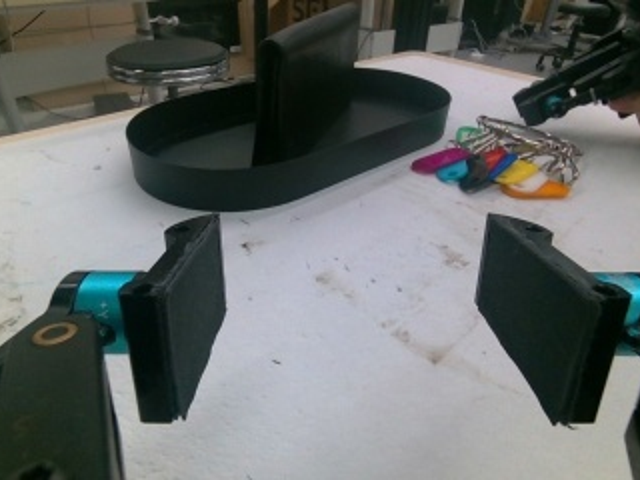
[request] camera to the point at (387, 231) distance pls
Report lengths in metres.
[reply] 0.266 m
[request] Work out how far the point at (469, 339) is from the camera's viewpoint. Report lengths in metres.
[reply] 0.197 m
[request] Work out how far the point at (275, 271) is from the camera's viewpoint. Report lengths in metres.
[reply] 0.231 m
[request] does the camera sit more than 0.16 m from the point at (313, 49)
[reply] Yes
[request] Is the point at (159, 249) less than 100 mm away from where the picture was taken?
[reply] No
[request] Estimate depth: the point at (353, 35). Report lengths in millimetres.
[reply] 398 mm
